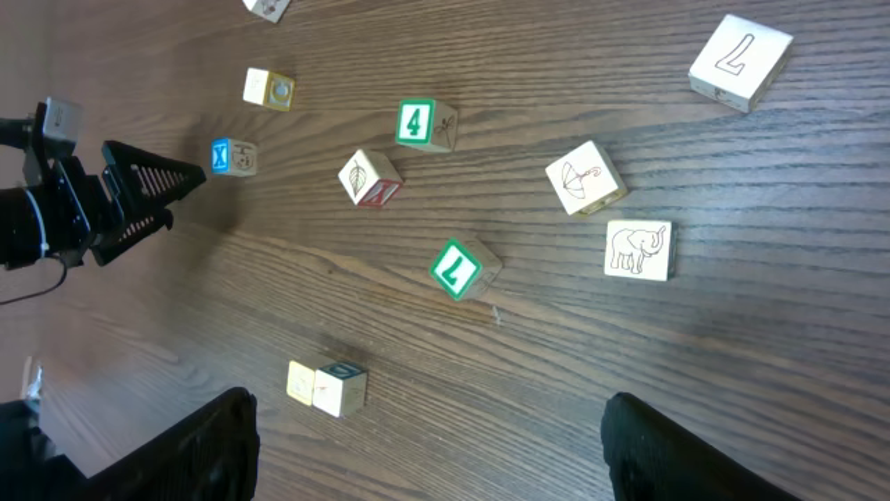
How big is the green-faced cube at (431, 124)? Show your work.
True span ≈ 4.0 cm
Endpoints: (398, 121), (456, 128)
Span in the image = √((456 − 398)² + (128 − 121)²) = 58 px
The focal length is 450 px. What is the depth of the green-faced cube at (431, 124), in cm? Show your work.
Distance from the camera = focal length × true span ÷ span in the image = 450 × 4.0 ÷ 58 = 31.0 cm
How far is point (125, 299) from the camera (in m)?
0.616
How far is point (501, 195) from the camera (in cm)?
30.0
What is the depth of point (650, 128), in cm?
24.9
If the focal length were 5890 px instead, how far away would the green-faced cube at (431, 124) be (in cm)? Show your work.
Distance from the camera = focal length × true span ÷ span in the image = 5890 × 4.0 ÷ 58 = 406.2 cm
